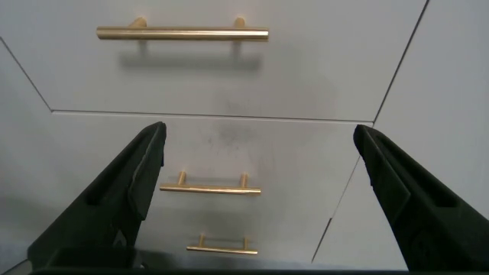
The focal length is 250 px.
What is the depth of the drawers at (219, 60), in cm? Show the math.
Physical size ≈ 39.2 cm
Endpoints: (17, 60), (398, 60)
Size in the image = 398 - 17 = 381 px
Distance from the camera = focal length × physical size / size in the image = 250 × 39.2 / 381 = 25.7 cm
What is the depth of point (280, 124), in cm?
31.1
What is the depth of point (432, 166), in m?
0.376
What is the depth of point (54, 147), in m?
0.350
